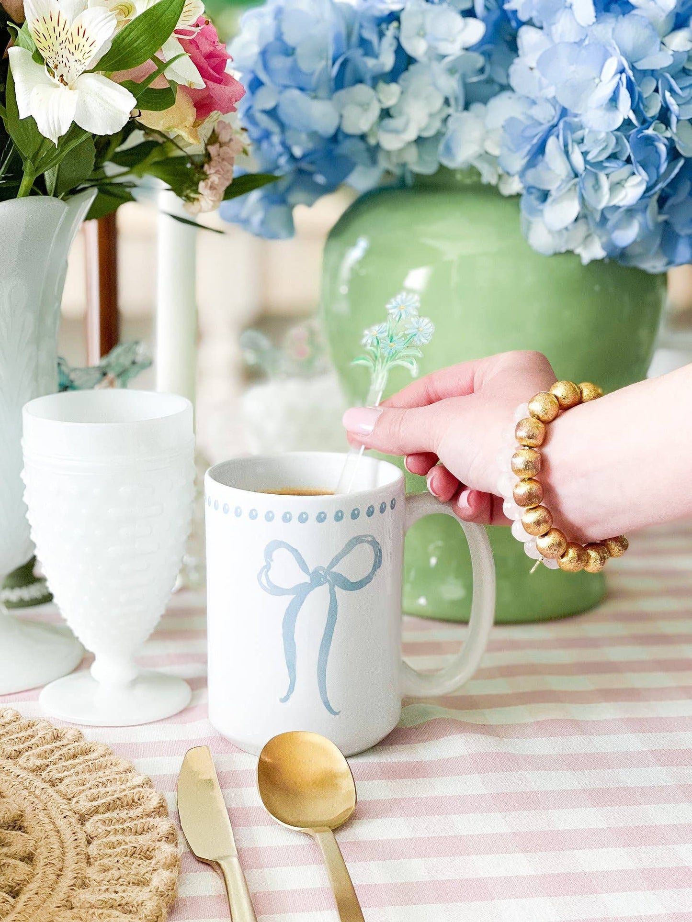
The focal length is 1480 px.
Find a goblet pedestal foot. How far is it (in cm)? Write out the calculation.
Position in the image: (114, 700)
Edges: (39, 702), (190, 696)
Apparent span = √((190 - 39)² + (702 - 696)²) = 151 px
True span ≈ 7.0 cm
Depth = focal length × true span / apparent span = 1480 × 7.0 / 151 = 68.6 cm
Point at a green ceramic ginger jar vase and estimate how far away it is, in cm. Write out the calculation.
Position in the image: (473, 326)
Edges: (451, 174), (528, 617)
Apparent span = √((528 - 451)² + (617 - 174)²) = 450 px
True span ≈ 23.4 cm
Depth = focal length × true span / apparent span = 1480 × 23.4 / 450 = 77.0 cm
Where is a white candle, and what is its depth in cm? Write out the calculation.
Position in the image: (175, 300)
Edges: (170, 191), (181, 395)
Apparent span = √((181 - 170)² + (395 - 191)²) = 204 px
True span ≈ 11.2 cm
Depth = focal length × true span / apparent span = 1480 × 11.2 / 204 = 81.3 cm
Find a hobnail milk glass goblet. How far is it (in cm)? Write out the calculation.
Position in the image: (111, 539)
Edges: (105, 390), (116, 725)
Apparent span = √((116 - 105)² + (725 - 390)²) = 335 px
True span ≈ 15.0 cm
Depth = focal length × true span / apparent span = 1480 × 15.0 / 335 = 66.3 cm
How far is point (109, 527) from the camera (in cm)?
65.5
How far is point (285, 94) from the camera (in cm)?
76.2
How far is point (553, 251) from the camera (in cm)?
74.1
